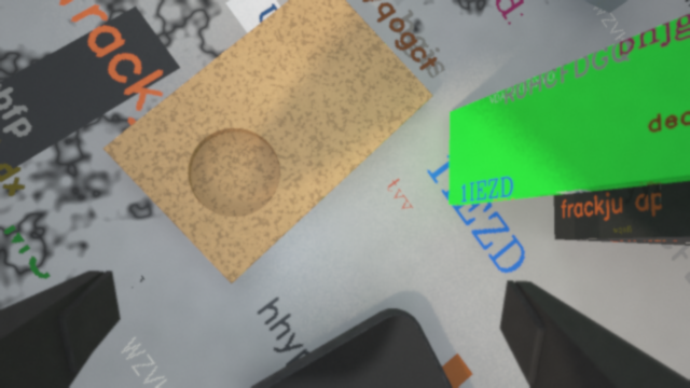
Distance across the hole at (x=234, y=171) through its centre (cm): 3.4
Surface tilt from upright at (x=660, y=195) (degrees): 0
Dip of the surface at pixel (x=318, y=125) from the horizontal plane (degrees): 0
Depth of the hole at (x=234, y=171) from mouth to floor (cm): 0.6
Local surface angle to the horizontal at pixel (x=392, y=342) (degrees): 0
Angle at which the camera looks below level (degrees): 79
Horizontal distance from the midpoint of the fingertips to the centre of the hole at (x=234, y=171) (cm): 4.9
